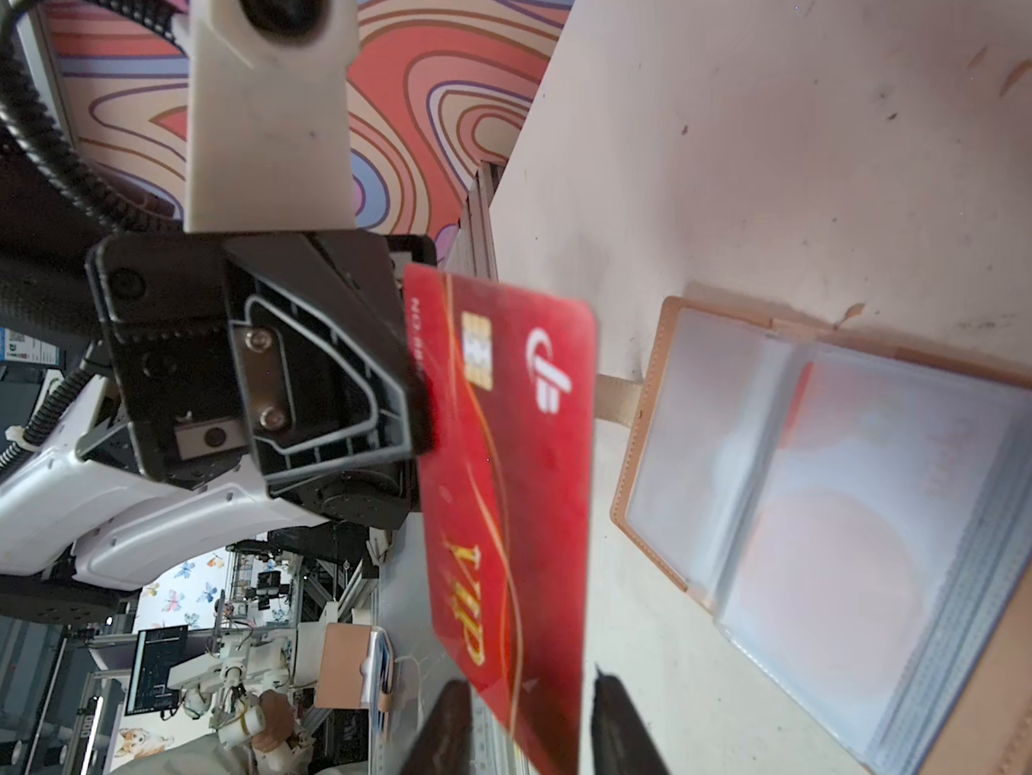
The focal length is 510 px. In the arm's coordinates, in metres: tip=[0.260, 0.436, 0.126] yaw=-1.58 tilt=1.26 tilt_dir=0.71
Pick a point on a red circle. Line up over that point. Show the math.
Red circle: at (834, 560)
Where the gripper would land: (526, 705)
Error right in the picture ≈ -0.001 m
Error up in the picture ≈ 0.027 m
Picture right, in the arm's axes = (cos(yaw), sin(yaw)) = (cos(-1.58), sin(-1.58)) = (-0.009, -1.000)
Picture up, in the arm's axes = (-sin(yaw), cos(yaw)) = (1.000, -0.009)
Move = error right * picture right + error up * picture up = -0.001 * (-0.009, -1.000) + 0.027 * (1.000, -0.009) = (0.027, 0.001) m
Target = tip + move = (0.260, 0.436) + (0.027, 0.001) = (0.287, 0.437) m
Length of the move = sqrt(0.027^2 + 0.001^2) = 0.027 m
Lined up already (within 0.02 m)? 0.027 >= 0.02, so no
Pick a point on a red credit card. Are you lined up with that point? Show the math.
Red credit card: at (508, 511)
Where the gripper would land: (526, 705)
Error right in the picture ≈ 0.016 m (as if seen from straight overhead; perspective puts the point's pixel left of the landing spot)
Error up in the picture ≈ 0.030 m
Picture right, in the arm's axes = (cos(yaw), sin(yaw)) = (cos(-1.58), sin(-1.58)) = (-0.009, -1.000)
Picture up, in the arm's axes = (-sin(yaw), cos(yaw)) = (1.000, -0.009)
Move = error right * picture right + error up * picture up = 0.016 * (-0.009, -1.000) + 0.030 * (1.000, -0.009) = (0.030, -0.016) m
Target = tip + move = (0.260, 0.436) + (0.030, -0.016) = (0.290, 0.420) m
Length of the move = sqrt(0.030^2 + (-0.016)^2) = 0.034 m
Lined up (within 0.02 m)? 0.034 >= 0.02, so no
